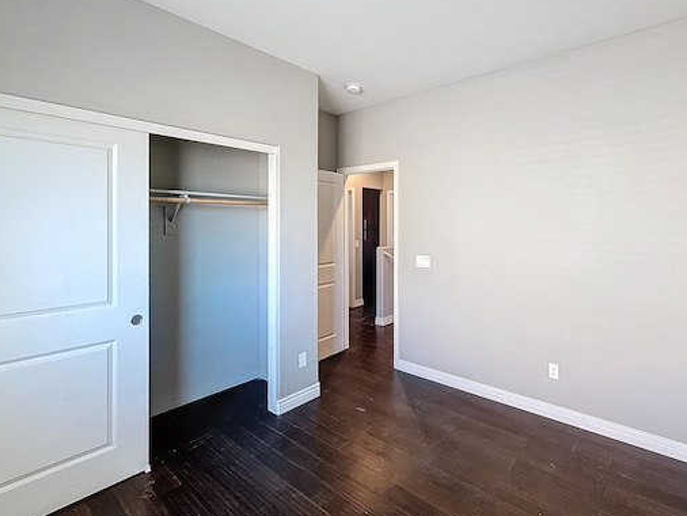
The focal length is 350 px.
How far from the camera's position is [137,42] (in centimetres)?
214

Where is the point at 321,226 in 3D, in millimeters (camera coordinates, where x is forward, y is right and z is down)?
(3965, -227, -364)

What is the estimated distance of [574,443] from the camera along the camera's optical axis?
2.43m

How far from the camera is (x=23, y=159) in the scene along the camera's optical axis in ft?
6.13

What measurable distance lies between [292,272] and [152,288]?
3.62ft

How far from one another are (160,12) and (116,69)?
1.62 feet

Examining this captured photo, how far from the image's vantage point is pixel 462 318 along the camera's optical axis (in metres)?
3.26

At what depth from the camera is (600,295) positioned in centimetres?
246

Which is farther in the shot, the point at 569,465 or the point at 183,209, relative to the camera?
the point at 183,209

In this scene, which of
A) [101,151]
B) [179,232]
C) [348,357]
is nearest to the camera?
[101,151]

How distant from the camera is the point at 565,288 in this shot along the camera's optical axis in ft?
8.60

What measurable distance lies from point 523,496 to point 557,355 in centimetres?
114

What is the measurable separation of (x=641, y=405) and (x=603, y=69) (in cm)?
238

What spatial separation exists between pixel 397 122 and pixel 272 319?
231 cm

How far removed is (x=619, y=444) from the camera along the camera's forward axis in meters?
2.39

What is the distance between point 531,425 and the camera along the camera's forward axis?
2.68 meters

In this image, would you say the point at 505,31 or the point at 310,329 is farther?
the point at 310,329

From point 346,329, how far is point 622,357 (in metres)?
2.80

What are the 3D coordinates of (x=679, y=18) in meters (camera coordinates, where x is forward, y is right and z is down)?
(2.00, 2.15, -1.53)

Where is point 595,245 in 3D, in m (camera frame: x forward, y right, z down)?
(2.46, 1.87, -0.10)

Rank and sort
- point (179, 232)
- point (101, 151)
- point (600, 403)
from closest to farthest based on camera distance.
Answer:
point (101, 151)
point (600, 403)
point (179, 232)

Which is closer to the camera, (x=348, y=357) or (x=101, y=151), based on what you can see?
(x=101, y=151)

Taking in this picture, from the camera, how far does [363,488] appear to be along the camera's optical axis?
6.88 feet
